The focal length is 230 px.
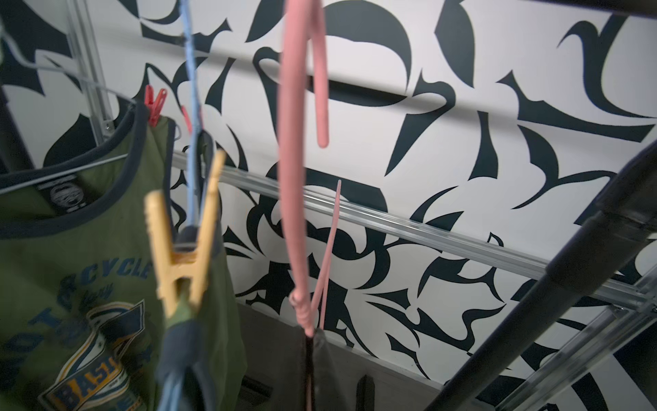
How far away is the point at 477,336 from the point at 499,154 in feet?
1.39

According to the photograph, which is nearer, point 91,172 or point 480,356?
point 480,356

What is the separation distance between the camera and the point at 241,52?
433mm

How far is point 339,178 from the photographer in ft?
1.62

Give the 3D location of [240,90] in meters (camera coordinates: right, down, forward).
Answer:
(-0.155, -0.220, 0.465)

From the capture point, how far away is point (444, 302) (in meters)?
0.55

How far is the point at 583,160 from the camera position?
36.2cm

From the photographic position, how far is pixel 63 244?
0.27 metres

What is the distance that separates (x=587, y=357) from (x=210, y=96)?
0.92 metres

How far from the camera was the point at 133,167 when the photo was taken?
0.32m

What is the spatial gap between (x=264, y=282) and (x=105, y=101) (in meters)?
0.59

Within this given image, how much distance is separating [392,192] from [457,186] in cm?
11.7

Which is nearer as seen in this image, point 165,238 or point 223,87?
point 165,238

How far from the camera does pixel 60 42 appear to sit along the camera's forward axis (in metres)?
0.48

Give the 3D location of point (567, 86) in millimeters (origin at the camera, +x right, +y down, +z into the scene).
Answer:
(360, -162, 330)

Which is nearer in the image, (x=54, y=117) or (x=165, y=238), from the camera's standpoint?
(x=165, y=238)

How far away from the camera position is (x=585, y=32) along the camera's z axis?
30.4 centimetres
